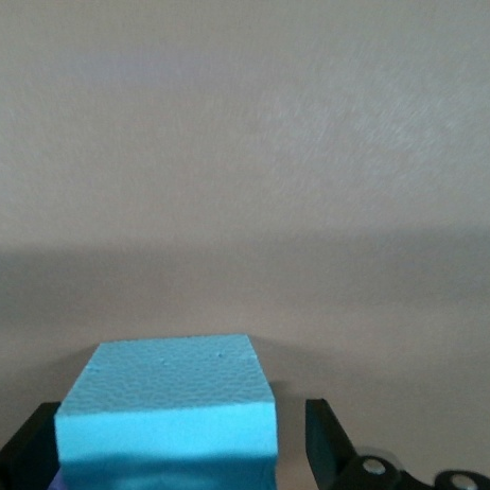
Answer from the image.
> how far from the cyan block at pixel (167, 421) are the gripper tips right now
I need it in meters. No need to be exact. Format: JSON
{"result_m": 0.06}
